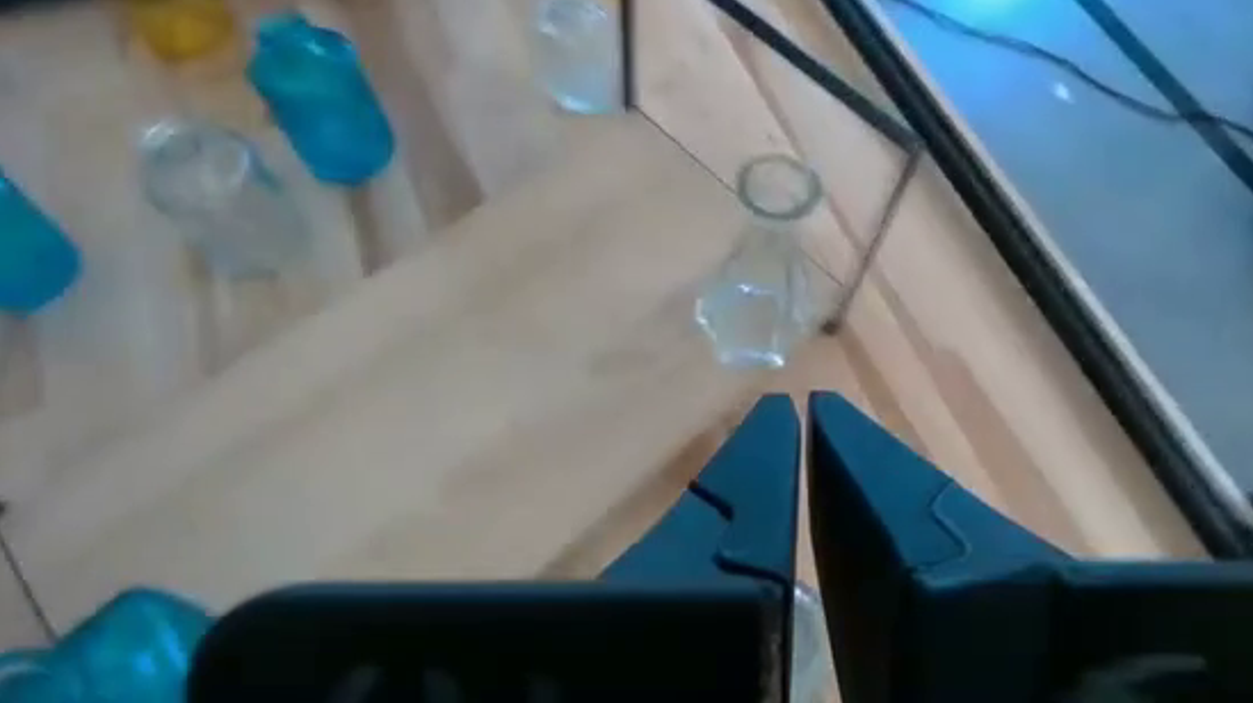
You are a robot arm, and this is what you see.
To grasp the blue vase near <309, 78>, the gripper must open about 6 centimeters.
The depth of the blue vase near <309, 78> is 45 centimeters.
